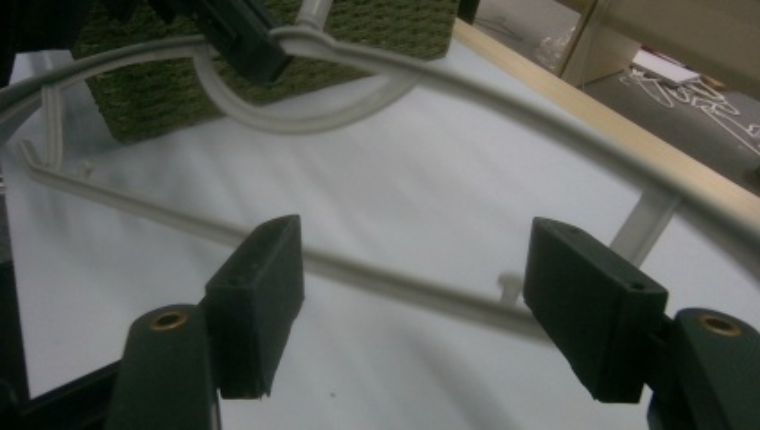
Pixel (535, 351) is 0 mm above the tabletop.
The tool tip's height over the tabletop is 139 mm.
